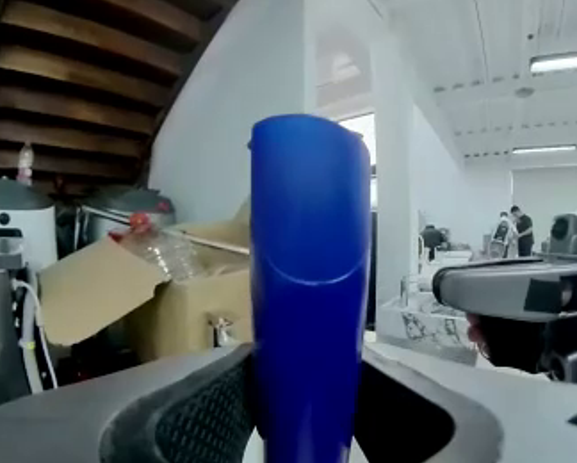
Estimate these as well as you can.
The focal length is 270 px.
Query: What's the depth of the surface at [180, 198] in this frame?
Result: 1.80 metres
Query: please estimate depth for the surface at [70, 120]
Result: 1.51 metres
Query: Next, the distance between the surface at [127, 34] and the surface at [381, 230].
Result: 2.09 metres
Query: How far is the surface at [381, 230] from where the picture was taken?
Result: 1.76 metres
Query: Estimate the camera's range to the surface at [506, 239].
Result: 4.36 metres
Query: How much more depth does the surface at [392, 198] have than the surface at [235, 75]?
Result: 0.29 metres
